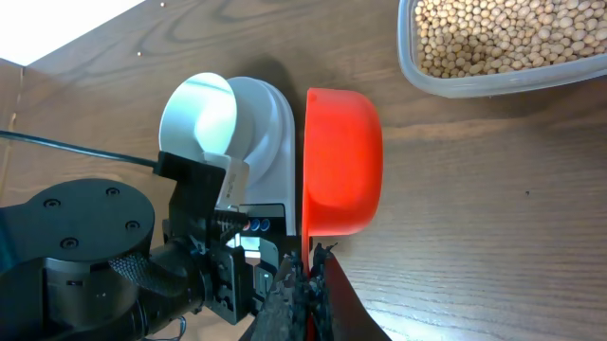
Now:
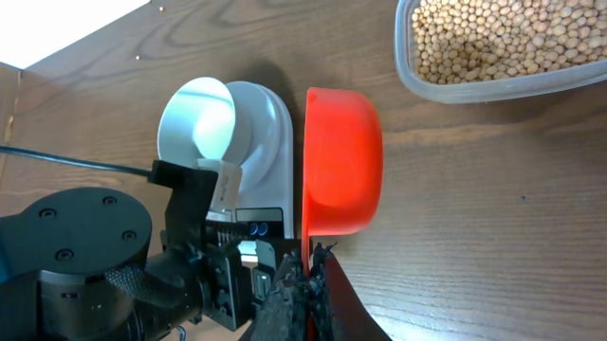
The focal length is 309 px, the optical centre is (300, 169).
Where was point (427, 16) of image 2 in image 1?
[430, 9]
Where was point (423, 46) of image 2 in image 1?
[426, 40]
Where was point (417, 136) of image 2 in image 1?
[420, 131]
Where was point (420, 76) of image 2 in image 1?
[423, 70]
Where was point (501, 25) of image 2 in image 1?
[506, 17]
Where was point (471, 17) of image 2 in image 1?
[476, 10]
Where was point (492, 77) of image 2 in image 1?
[497, 70]
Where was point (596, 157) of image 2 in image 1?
[602, 152]
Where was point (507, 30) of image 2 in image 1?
[512, 23]
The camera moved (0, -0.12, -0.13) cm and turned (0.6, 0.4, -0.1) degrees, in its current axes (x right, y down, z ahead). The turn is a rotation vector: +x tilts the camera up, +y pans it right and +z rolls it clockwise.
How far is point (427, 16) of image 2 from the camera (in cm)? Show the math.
Same point in image 1: (430, 9)
Lens distortion: small
Without the rotation = (430, 9) rotated by (-0.6, -0.4, 0.1) degrees = (427, 14)
Parallax in y = 14 - 16 = -2 px, too small to triangulate
Depth ≈ 26.4 cm
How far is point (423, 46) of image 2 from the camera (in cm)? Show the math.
Same point in image 1: (426, 40)
Lens distortion: small
Without the rotation = (426, 40) rotated by (-0.6, -0.4, 0.1) degrees = (423, 44)
Parallax in y = 44 - 46 = -2 px, too small to triangulate
Depth ≈ 26.1 cm
